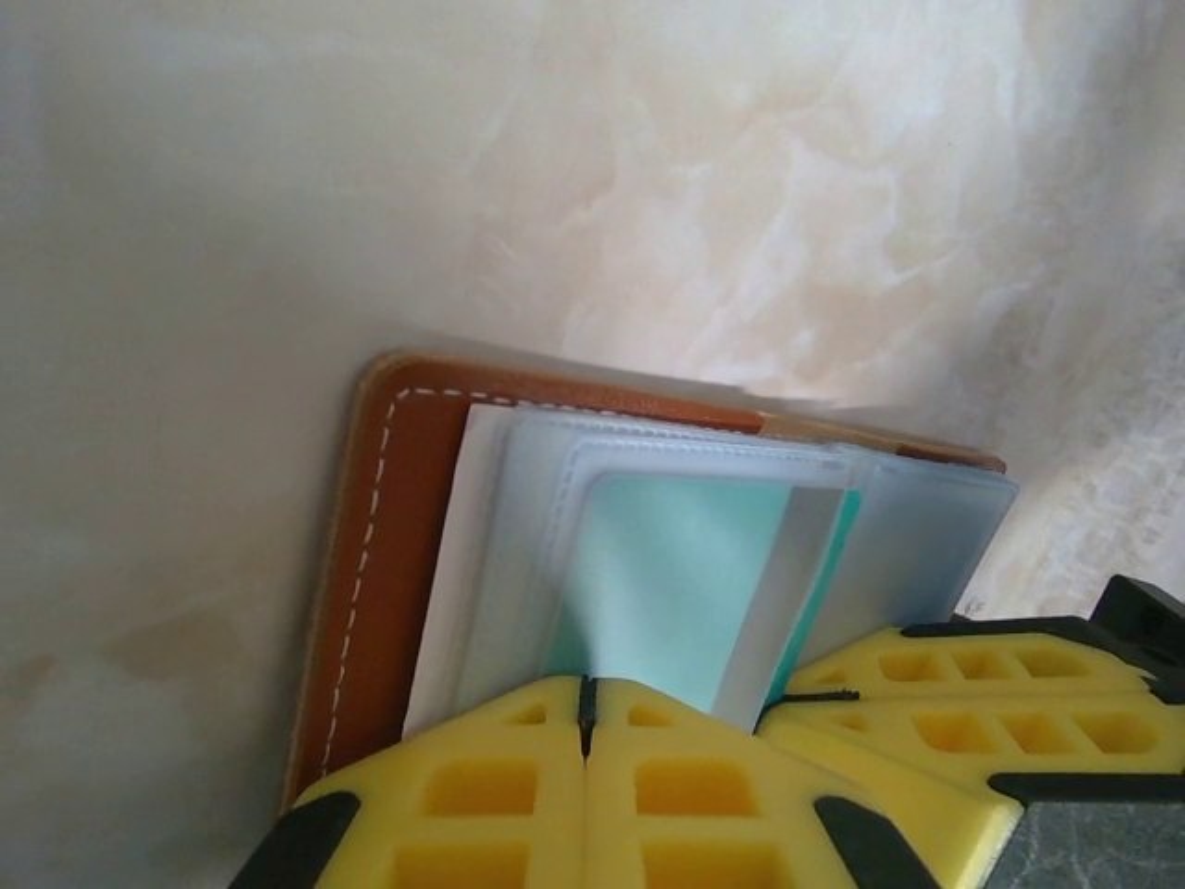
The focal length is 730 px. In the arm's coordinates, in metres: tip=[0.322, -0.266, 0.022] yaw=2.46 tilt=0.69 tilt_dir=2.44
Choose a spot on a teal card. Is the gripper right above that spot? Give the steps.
Teal card: at (686, 575)
Where the gripper would land: (545, 678)
Error right in the image ≈ 0.018 m
Error up in the image ≈ 0.014 m
Image right, in the arm's axes = (cos(yaw), sin(yaw)) = (cos(2.46), sin(2.46)) = (-0.777, 0.630)
Image up, in the arm's axes = (-sin(yaw), cos(yaw)) = (-0.630, -0.777)
Move = error right · image right + error up · image up = 0.018 · (-0.777, 0.630) + 0.014 · (-0.630, -0.777) = (-0.023, 0.000) m
Target = tip + move = (0.322, -0.266) + (-0.023, 0.000) = (0.299, -0.266) m
Length of the move = √((-0.023)² + 0.000²) = 0.023 m
Lined up (within 0.02 m)? 0.023 ≥ 0.02, so no
